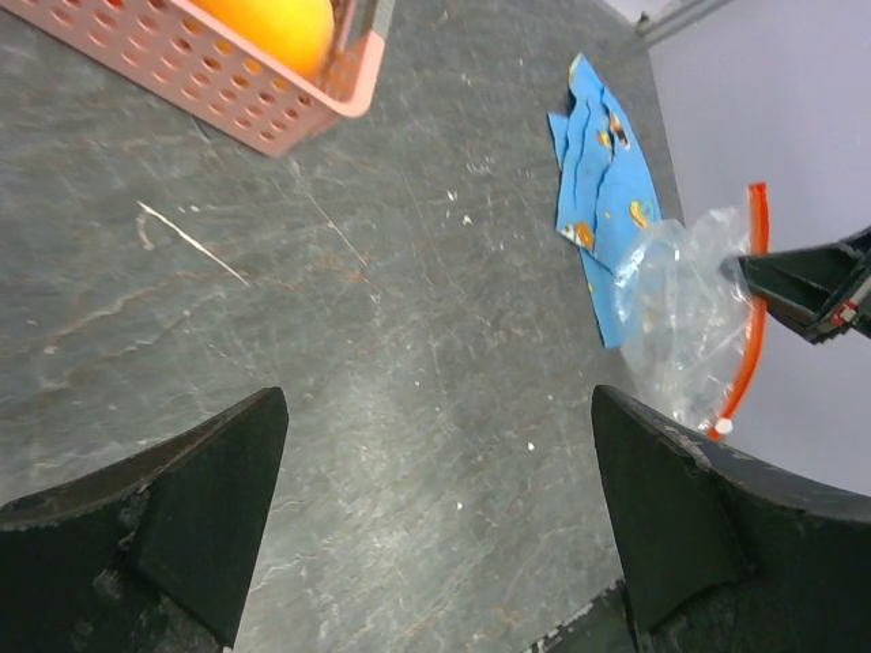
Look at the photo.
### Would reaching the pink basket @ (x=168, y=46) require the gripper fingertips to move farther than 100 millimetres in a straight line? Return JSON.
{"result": true}

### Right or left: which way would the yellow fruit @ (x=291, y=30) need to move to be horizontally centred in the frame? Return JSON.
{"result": "right"}

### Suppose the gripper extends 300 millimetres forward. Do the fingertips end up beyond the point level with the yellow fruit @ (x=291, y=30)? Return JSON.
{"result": true}

